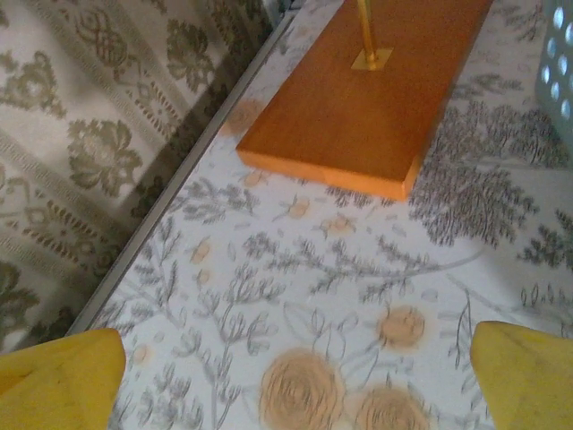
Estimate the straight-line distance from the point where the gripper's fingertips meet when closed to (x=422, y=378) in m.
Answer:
0.083

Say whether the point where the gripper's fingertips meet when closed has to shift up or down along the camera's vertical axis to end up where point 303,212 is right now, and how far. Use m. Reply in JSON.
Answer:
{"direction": "up", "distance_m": 0.036}

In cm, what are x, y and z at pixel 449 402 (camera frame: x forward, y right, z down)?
(13.8, 6.4, 7.5)

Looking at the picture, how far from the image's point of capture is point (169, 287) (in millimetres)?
216

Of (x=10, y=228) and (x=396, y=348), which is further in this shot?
(x=10, y=228)

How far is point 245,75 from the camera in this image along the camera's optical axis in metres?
0.369

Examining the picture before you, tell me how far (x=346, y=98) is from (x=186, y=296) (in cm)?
16.5

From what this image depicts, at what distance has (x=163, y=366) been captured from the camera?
18.7 cm

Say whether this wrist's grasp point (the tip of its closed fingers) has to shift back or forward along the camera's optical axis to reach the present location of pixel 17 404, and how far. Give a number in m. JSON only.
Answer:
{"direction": "back", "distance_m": 0.032}

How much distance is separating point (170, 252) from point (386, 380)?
0.154 m

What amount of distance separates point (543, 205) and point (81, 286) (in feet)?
1.092

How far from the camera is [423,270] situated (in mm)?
172

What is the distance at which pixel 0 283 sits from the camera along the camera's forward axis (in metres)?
0.242

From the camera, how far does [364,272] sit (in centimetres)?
18.1

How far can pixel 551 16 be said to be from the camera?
169 millimetres

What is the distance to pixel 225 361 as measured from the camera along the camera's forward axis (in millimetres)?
178

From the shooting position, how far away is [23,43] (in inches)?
9.16

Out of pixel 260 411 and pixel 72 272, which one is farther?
pixel 72 272

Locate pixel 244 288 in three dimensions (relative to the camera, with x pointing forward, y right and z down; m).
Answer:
(0.199, -0.025, 0.041)

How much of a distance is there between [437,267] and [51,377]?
0.157m

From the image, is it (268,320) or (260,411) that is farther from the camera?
(268,320)

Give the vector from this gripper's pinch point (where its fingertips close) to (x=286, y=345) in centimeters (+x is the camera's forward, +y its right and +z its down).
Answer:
(7.9, -0.3, 3.0)

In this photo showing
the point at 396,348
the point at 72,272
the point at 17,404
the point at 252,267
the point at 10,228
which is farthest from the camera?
the point at 72,272

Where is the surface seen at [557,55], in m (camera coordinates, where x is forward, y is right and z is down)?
(0.170, 0.132, -0.078)

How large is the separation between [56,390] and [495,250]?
17.6cm

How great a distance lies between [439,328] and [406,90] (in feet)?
0.486

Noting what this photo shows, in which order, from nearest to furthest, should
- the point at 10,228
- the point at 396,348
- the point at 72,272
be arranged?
the point at 396,348 < the point at 10,228 < the point at 72,272
